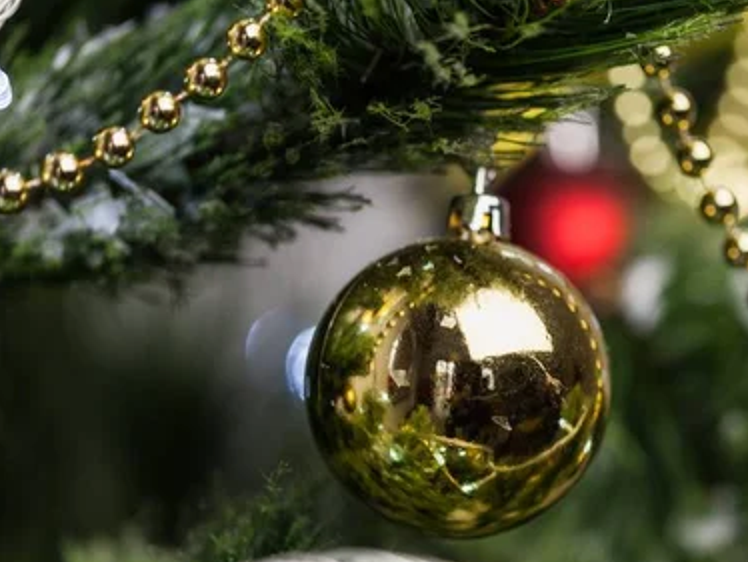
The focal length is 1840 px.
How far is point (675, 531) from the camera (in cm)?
53.5
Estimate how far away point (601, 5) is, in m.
0.34
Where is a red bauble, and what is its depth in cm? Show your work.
Location: (571, 219)
Opposite edges: (511, 179), (623, 253)
Apparent size = sqrt((623 - 511)^2 + (253 - 179)^2) = 134 px
Real size: about 4.3 cm
Distance from the camera = focal length * real size / apparent size = 1840 * 4.3 / 134 = 59.0 cm
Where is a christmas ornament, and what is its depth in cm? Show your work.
Location: (461, 381)
Opposite edges: (437, 533), (481, 181)
Apparent size = sqrt((481 - 437)^2 + (533 - 181)^2) = 355 px
Real size: about 7.0 cm
Distance from the camera = focal length * real size / apparent size = 1840 * 7.0 / 355 = 36.3 cm
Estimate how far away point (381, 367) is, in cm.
36.0
